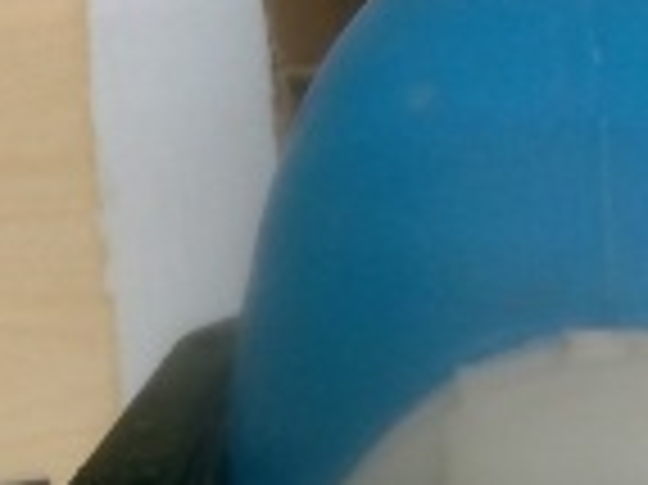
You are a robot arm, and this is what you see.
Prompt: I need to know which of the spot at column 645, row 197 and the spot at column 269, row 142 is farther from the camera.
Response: The spot at column 269, row 142.

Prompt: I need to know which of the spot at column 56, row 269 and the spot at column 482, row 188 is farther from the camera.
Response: The spot at column 56, row 269.

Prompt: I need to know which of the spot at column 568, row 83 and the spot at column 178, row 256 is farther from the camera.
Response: The spot at column 178, row 256.

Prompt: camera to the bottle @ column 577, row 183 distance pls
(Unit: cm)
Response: Roughly 7.0 centimeters.

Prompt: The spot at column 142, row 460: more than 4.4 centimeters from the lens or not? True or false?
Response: True.

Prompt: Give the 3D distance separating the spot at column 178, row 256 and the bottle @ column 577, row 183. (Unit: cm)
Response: Roughly 38.0 centimeters.

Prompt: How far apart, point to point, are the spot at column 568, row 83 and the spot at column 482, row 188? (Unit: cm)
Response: Roughly 1.1 centimeters.

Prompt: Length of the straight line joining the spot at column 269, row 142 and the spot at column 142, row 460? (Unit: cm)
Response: Roughly 36.0 centimeters.

